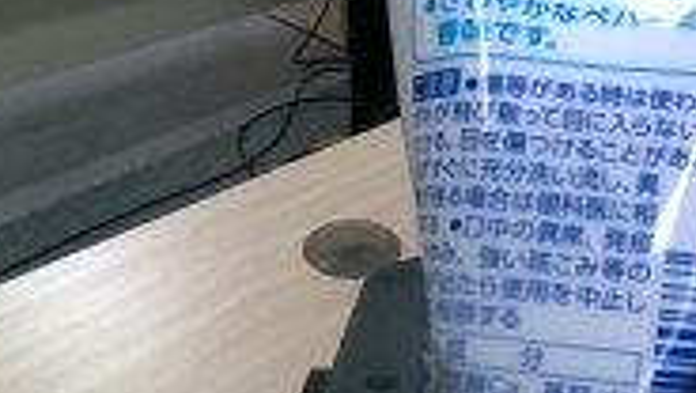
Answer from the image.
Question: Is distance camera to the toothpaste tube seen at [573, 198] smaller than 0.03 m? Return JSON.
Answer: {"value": false}

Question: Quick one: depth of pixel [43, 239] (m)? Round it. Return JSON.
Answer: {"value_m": 1.59}

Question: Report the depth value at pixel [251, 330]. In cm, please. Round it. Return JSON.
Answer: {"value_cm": 37}

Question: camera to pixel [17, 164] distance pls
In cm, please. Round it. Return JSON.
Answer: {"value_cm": 178}

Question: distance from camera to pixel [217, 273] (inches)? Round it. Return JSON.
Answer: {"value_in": 16}

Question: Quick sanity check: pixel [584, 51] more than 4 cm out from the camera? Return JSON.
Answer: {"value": true}

